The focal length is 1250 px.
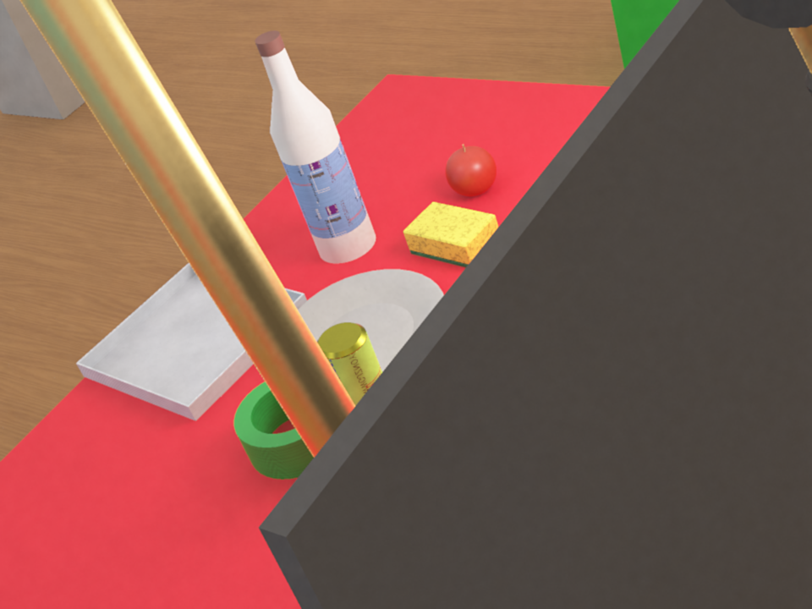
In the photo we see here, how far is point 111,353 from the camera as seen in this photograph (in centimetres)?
155.5

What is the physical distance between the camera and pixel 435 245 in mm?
1499

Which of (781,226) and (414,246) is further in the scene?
(414,246)

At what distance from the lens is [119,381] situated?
4.842 ft

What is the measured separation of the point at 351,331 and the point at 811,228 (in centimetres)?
49.2

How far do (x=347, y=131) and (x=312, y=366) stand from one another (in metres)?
0.905

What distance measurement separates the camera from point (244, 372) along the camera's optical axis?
1.452 m

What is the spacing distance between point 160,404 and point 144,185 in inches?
23.50

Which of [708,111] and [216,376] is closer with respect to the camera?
[708,111]

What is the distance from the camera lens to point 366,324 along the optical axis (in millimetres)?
1452

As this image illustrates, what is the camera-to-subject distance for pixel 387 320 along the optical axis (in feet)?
4.747

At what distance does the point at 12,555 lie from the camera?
1321 mm

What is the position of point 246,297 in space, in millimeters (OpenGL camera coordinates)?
(-120, 5, -936)

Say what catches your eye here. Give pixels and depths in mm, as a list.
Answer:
- tray (173,349): 1524 mm

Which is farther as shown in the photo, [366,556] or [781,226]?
[781,226]

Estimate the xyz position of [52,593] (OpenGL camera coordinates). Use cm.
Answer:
(-35.8, -29.2, -126.0)

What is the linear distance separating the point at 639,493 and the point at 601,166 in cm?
29.8

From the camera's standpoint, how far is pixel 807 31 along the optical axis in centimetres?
57.9
